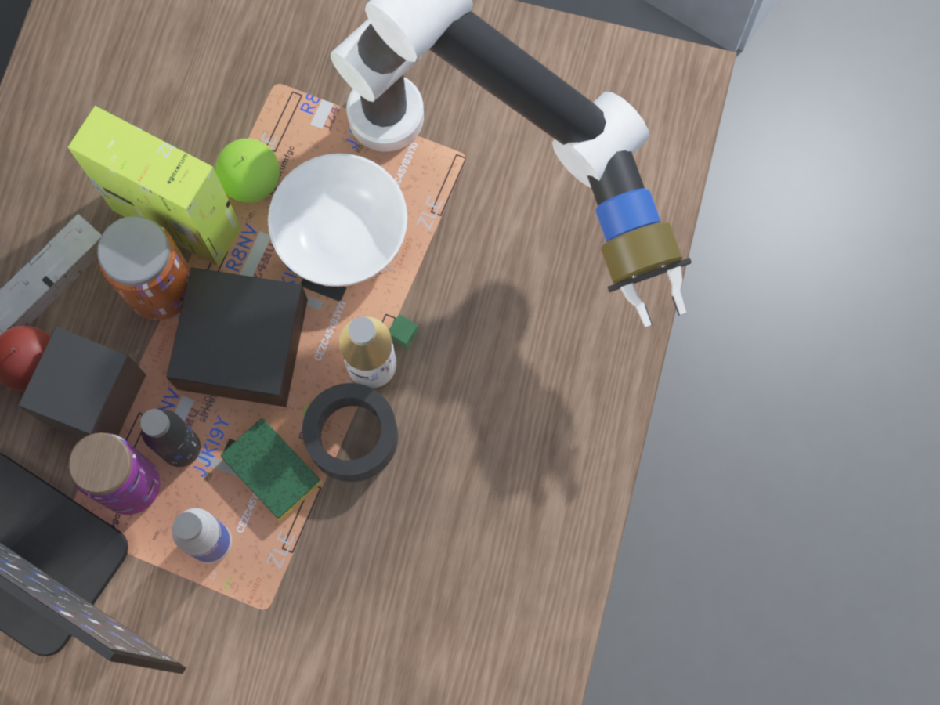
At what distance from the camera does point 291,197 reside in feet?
5.917

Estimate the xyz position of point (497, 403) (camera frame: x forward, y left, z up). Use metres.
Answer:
(1.765, -0.034, -0.063)

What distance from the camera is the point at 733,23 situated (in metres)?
2.487

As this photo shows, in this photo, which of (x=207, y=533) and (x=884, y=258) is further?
(x=884, y=258)

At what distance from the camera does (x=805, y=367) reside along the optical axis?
7.980 ft

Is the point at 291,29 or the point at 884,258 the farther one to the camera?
the point at 884,258

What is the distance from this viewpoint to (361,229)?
1.818 m

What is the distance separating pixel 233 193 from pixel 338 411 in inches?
11.78

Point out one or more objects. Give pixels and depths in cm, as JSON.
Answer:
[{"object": "box", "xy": [157, 184], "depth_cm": 161.7}]

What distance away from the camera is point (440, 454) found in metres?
1.750

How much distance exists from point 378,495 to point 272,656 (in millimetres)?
225

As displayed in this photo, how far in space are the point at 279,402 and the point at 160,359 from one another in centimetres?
16.5

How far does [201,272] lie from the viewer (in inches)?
68.50

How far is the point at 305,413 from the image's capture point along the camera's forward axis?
5.622ft

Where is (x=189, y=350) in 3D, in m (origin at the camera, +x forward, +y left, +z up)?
(1.715, 0.333, 0.002)

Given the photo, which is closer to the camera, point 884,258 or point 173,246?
point 173,246

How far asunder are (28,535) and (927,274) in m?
1.550

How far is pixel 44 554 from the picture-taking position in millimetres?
1711
